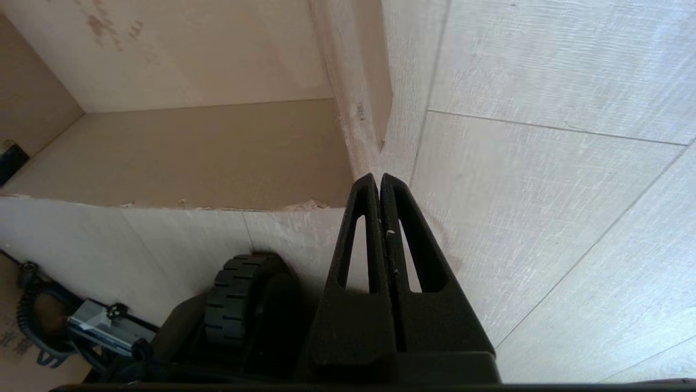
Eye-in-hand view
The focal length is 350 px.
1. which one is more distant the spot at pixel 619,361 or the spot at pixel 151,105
spot at pixel 619,361
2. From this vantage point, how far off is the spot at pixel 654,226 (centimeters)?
33.1
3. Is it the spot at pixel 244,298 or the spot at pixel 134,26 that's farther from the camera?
spot at pixel 244,298
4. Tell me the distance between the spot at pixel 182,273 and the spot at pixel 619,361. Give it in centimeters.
72.3
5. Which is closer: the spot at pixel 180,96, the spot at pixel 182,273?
spot at pixel 180,96
